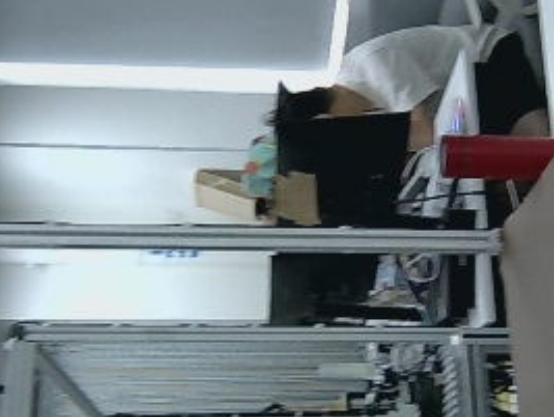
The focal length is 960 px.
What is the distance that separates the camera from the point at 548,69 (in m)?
1.594

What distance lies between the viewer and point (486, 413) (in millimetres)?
2017

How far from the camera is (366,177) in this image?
2.384 m

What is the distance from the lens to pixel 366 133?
2.290 metres

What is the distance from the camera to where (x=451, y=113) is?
7.965 feet
